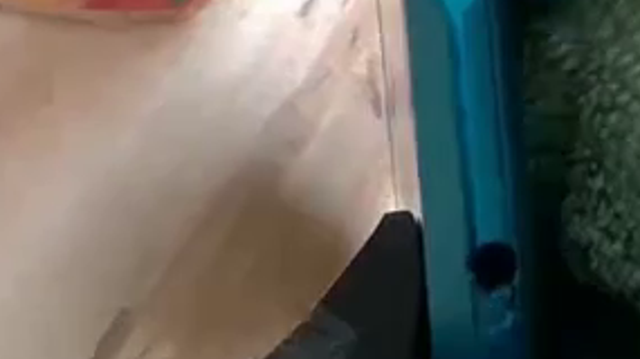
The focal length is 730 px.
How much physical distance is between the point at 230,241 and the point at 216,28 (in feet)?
0.297

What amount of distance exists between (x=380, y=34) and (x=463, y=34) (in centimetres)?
27.5

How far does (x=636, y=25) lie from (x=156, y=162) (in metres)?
0.176

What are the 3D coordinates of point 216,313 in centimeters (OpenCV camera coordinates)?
(-2.9, 3.8, 21.7)

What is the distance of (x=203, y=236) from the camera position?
22.8 cm

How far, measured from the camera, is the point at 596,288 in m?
0.077

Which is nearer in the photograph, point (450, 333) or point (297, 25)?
point (450, 333)

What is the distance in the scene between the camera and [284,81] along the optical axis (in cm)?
28.5

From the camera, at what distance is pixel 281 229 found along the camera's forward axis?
0.246m

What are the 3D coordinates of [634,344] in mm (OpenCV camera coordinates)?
(28, 15, 64)

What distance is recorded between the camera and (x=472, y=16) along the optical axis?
2.86 inches

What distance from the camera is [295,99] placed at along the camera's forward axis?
11.15 inches

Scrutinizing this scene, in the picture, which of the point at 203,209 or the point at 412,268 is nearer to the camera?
the point at 412,268

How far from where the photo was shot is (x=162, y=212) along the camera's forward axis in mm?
224

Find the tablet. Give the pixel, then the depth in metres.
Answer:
[448,48], 0.073 metres

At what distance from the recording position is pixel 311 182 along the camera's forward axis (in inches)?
10.43

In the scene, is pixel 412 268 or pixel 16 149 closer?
pixel 412 268

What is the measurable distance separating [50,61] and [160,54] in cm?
3.9
